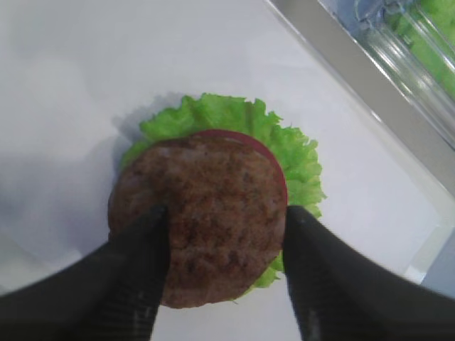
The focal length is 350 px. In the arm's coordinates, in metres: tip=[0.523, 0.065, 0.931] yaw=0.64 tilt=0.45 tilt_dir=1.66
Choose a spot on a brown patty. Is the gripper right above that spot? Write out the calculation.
Brown patty: pixel (218, 187)
Going straight down, the gripper lands at: (210, 216)
Gap right in the image ≈ 0.003 m
Gap up in the image ≈ 0.013 m
Image right, in the arm's axes = (cos(yaw), sin(yaw)) = (cos(0.64), sin(0.64)) = (0.802, 0.597)
Image up, in the arm's axes = (-sin(yaw), cos(yaw)) = (-0.597, 0.802)
Move = gap right × image right + gap up × image up = 0.003 × (0.802, 0.597) + 0.013 × (-0.597, 0.802) = (-0.005, 0.012) m
New position = tip + move = (0.523, 0.065) + (-0.005, 0.012) = (0.518, 0.077) m
Distance to move = √((-0.005)² + 0.012²) = 0.013 m
Lined up (within 0.02 m)? 0.013 < 0.02, so yes
